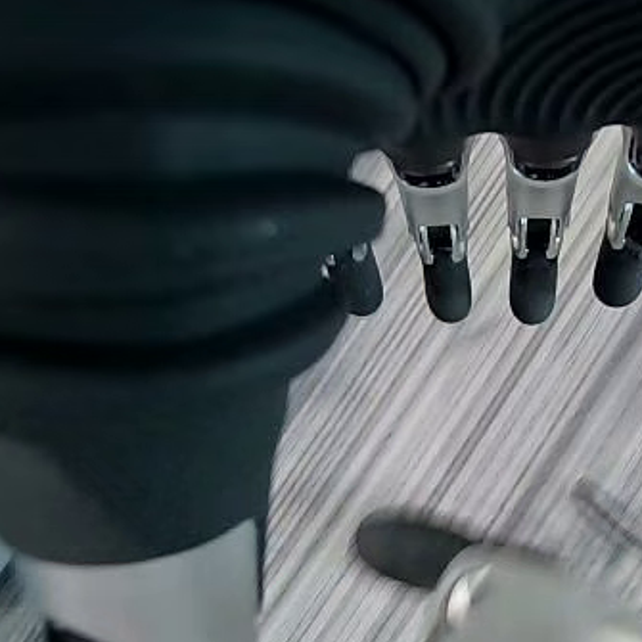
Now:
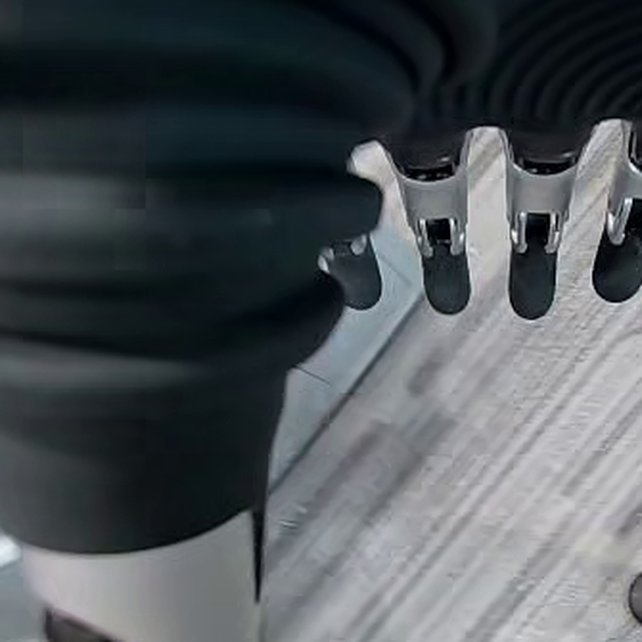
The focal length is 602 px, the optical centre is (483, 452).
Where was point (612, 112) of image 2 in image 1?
on the gripper
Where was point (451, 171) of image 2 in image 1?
on the gripper
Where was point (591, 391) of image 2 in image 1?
[410, 432]
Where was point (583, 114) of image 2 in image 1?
on the gripper
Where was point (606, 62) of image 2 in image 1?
on the gripper
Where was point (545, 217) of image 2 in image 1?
on the gripper
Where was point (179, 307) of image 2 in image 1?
on the gripper
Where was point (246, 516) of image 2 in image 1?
on the gripper
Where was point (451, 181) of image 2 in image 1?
on the gripper
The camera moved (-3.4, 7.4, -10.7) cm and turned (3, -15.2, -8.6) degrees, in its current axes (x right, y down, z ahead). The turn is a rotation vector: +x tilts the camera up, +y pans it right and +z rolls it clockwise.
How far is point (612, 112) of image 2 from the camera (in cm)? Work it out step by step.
In image 1: it moves with the camera, so can't triangulate
Depth by eye ≈ 7.8 cm
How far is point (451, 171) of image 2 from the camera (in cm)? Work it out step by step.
In image 1: it moves with the camera, so can't triangulate
Depth by eye ≈ 13.0 cm
